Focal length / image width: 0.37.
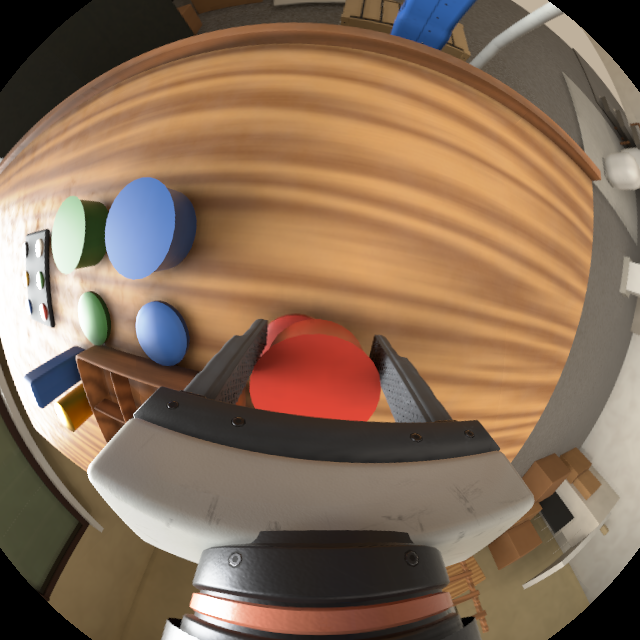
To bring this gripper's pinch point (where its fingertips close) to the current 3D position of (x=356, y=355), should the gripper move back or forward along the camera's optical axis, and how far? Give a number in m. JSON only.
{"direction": "back", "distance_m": 0.050}

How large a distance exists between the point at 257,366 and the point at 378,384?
0.088 metres

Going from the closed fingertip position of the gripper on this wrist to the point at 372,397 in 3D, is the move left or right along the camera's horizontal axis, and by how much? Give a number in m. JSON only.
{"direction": "right", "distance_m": 0.039}

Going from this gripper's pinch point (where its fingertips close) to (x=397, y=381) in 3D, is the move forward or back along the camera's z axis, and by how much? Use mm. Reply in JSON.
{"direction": "back", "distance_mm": 72}

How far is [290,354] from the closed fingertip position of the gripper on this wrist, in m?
0.054

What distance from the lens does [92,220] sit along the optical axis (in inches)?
6.56

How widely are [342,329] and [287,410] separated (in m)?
0.078

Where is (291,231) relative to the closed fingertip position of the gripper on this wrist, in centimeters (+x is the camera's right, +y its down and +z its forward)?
(-2.7, -10.2, 0.6)

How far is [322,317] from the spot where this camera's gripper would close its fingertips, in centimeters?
3.6

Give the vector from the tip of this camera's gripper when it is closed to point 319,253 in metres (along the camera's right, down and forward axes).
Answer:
(0.000, -0.081, 0.012)

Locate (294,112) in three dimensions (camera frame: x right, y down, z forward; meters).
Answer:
(-0.026, -0.212, 0.176)

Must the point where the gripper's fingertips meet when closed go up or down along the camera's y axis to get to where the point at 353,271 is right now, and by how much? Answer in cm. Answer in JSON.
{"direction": "up", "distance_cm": 6.5}

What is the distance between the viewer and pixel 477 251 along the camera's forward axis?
21.7 cm

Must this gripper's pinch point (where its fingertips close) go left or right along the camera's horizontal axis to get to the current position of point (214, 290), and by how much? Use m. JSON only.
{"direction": "left", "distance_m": 0.110}

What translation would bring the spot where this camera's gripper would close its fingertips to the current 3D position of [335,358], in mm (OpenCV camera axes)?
(10, 8, -49)

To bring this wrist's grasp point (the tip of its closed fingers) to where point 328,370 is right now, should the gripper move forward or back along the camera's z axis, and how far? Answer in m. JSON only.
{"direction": "back", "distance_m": 0.047}

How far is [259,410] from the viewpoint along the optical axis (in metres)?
0.074

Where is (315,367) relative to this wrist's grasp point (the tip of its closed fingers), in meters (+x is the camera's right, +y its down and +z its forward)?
(-0.003, 0.015, -0.048)

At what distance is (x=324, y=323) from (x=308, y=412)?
0.071m

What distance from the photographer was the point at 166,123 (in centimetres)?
16.8
